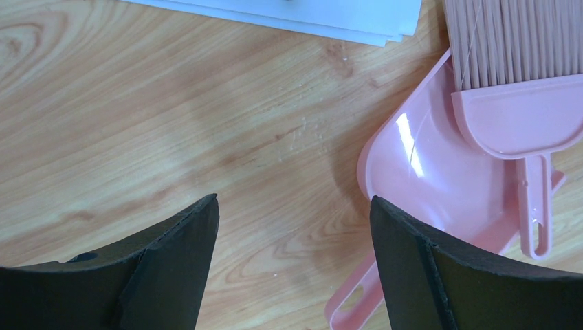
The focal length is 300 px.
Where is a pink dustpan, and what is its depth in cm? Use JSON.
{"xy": [444, 180], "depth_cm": 23.0}
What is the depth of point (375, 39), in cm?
19.9
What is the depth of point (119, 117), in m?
0.195
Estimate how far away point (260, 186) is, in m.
0.216
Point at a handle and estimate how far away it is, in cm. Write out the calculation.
Pixel: (535, 168)
Endpoints: (533, 156), (538, 258)
Size in pixels = √((538 − 533)² + (258 − 156)²) = 102 px
True size ≈ 7.8 cm
Distance from the camera = focal length × true size ÷ size in pixels = 300 × 7.8 ÷ 102 = 22.9 cm
